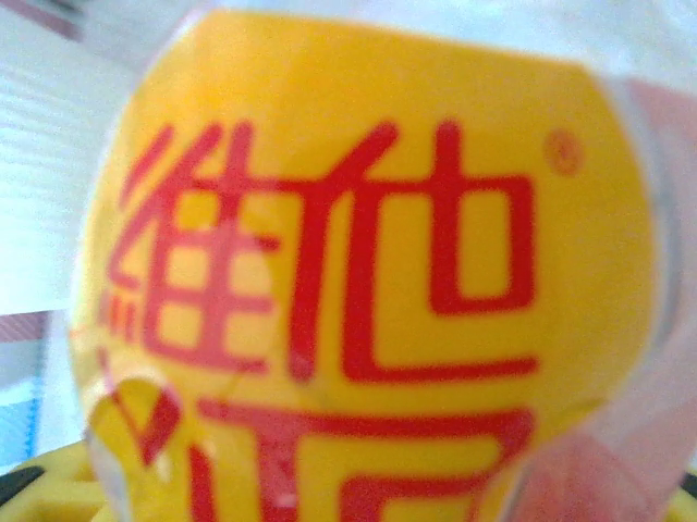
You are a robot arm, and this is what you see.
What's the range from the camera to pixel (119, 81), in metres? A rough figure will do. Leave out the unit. 0.34
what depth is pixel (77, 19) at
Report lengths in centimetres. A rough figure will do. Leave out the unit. 37
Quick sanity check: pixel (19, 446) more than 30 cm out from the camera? Yep.
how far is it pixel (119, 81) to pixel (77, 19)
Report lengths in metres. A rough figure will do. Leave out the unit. 0.09
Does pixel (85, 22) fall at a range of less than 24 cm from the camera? Nope.
